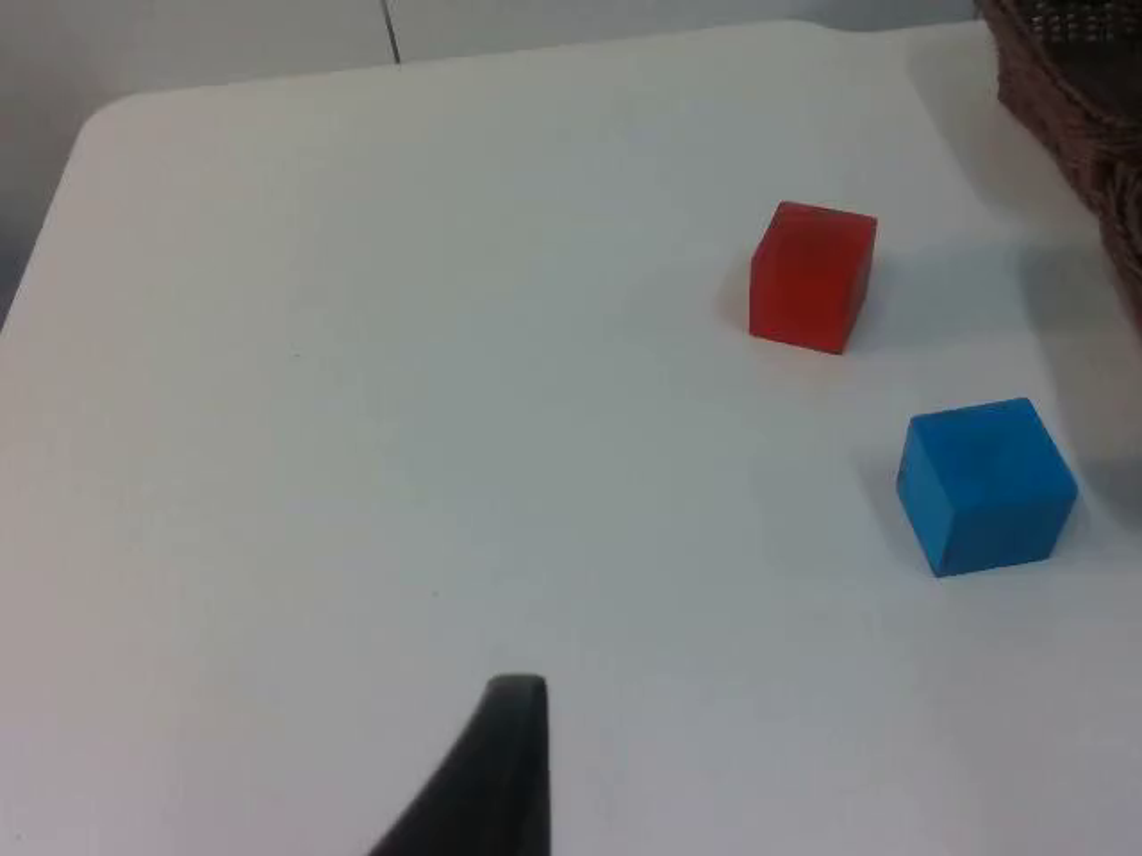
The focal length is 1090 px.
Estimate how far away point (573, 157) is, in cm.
67.4
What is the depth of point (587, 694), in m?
0.44
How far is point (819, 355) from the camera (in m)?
0.55
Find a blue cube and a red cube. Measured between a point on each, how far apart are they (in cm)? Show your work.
Blue cube: at (985, 482), depth ≈ 42.8 cm
Red cube: at (810, 266), depth ≈ 51.7 cm
Difference in the image plane ≈ 11.0 cm
Depth difference = 51.7 - 42.8 = 8.9 cm
Total distance = √(difference in the image plane² + depth difference²) = √(11.0² + 8.9²) = 14.1 cm
